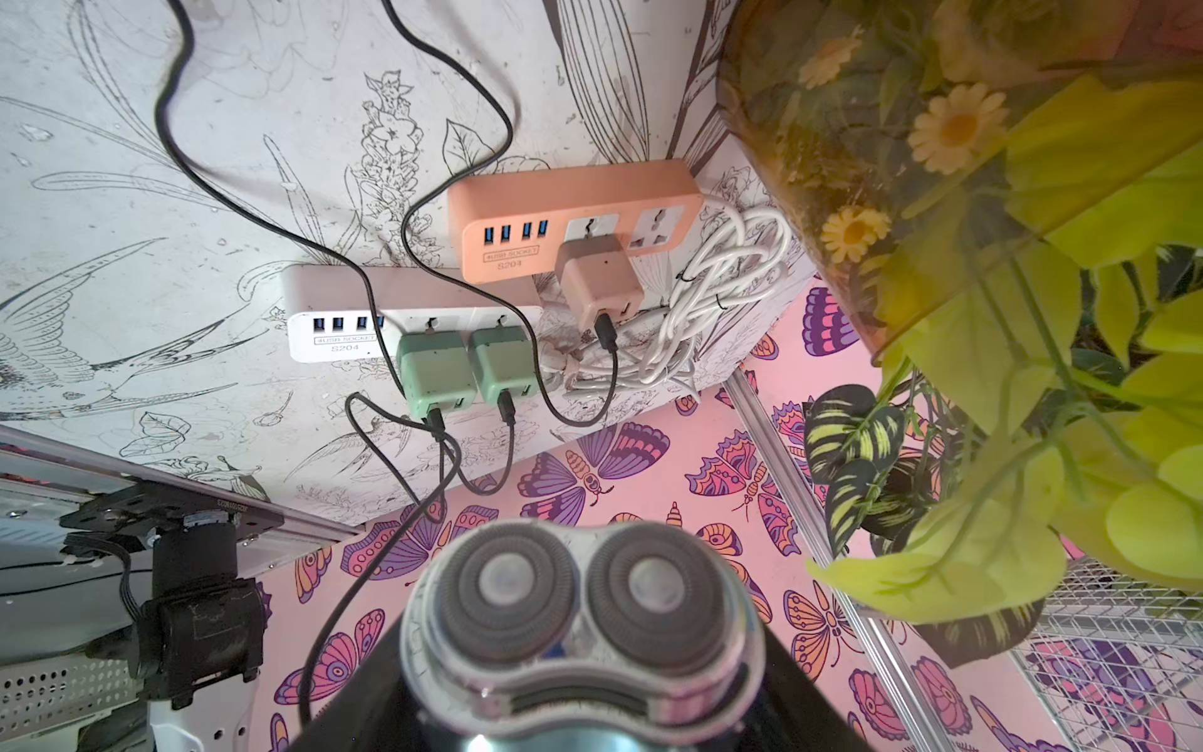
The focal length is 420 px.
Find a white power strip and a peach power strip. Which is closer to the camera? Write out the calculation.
White power strip: pixel (420, 304), depth ≈ 25.9 cm
Peach power strip: pixel (515, 212), depth ≈ 22.8 cm
Depths: 22.8 < 25.9
Closer to the camera: peach power strip
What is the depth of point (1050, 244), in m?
0.130
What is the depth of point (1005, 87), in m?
0.136
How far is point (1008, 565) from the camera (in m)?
0.118
